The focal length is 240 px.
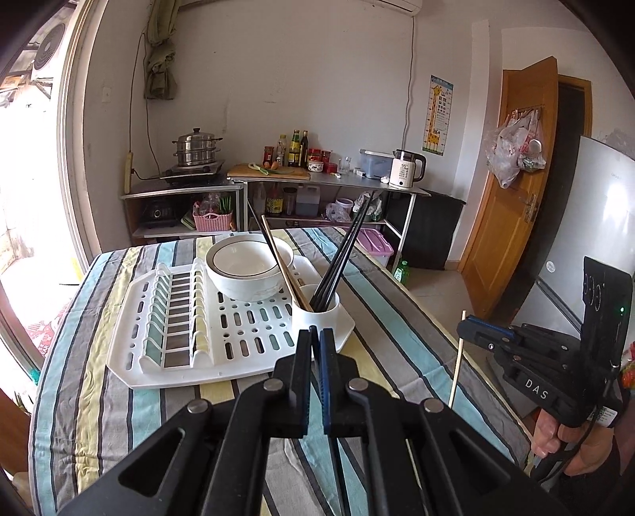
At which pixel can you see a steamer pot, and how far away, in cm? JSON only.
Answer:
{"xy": [197, 149], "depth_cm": 110.4}

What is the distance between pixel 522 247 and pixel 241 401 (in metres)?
1.604

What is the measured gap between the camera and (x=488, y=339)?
0.152 meters

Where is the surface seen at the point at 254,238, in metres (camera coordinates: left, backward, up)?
(0.112, -0.453, 0.065)

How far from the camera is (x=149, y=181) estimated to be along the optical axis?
3.848 ft

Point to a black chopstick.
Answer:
(337,472)

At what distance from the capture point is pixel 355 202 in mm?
1654

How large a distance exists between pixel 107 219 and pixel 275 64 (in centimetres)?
136.4

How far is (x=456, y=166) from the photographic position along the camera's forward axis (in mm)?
1721

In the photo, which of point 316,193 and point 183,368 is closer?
point 183,368

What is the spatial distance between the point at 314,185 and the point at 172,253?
119.4cm

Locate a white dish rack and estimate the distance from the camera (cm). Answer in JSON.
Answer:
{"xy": [131, 317], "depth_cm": 32.7}

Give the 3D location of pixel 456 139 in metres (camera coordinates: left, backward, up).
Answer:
(-1.204, -1.578, 1.125)

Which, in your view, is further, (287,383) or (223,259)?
(223,259)

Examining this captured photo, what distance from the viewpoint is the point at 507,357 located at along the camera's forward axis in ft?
0.417

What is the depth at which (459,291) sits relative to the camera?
175.4 centimetres

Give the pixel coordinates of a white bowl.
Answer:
(249,270)

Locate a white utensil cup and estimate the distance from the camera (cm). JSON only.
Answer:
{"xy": [316, 317], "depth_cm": 31.5}

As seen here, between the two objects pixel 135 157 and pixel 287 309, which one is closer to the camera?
pixel 287 309

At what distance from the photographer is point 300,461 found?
206mm

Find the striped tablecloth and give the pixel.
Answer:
(99, 397)

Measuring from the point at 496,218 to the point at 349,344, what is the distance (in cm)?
177.9

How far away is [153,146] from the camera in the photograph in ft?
4.001
